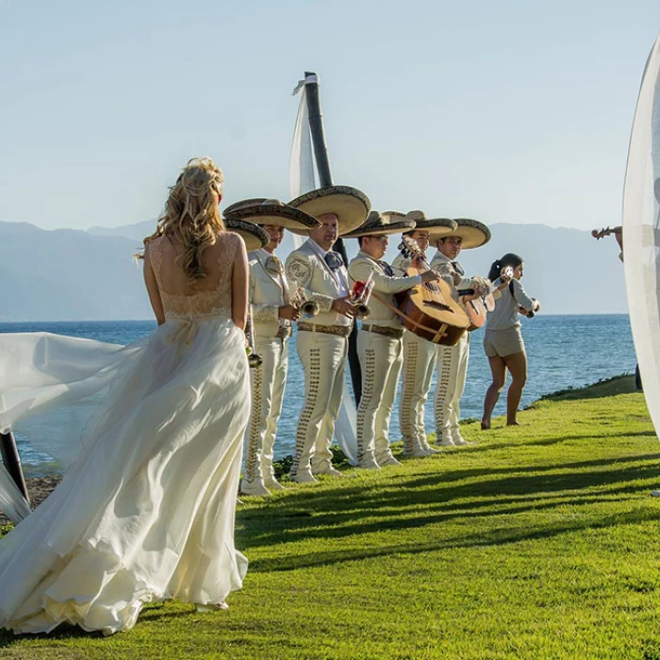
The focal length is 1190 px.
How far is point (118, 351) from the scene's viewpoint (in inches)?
238

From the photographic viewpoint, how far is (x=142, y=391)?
221 inches

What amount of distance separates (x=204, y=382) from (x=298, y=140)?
782 centimetres

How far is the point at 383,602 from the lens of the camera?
5.72 m

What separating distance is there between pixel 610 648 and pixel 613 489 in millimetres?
4457

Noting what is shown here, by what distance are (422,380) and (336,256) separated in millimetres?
2262

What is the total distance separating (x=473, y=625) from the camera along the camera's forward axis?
521 cm

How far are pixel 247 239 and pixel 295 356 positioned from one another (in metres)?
59.1

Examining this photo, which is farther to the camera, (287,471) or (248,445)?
(287,471)

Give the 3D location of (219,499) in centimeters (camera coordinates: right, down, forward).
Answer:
(-52, 80, 558)

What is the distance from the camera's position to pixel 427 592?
19.3 feet

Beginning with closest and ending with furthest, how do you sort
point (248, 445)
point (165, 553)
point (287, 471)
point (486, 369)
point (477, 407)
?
point (165, 553) → point (248, 445) → point (287, 471) → point (477, 407) → point (486, 369)

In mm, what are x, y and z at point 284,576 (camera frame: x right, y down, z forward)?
(-245, 1322, 6355)

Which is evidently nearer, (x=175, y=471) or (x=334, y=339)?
(x=175, y=471)

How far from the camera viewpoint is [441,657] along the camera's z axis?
4684mm

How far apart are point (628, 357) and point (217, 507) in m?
54.8

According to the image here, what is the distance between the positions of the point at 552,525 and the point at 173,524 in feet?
10.4

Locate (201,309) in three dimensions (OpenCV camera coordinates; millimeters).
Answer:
(-621, -98, 5715)

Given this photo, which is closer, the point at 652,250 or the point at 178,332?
the point at 178,332

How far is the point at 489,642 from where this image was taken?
493 centimetres

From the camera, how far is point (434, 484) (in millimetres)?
9734

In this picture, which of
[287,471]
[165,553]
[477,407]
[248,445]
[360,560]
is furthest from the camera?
[477,407]

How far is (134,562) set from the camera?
5.12 meters
